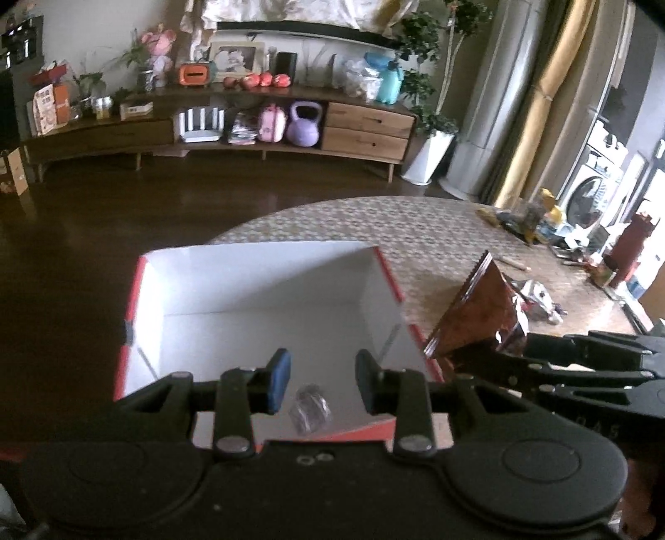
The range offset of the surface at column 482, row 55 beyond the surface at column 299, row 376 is 99.6 cm.
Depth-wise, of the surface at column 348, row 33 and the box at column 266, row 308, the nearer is the box at column 266, row 308.
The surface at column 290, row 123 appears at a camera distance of 153.8 cm.
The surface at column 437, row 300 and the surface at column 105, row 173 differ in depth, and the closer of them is the surface at column 437, row 300.
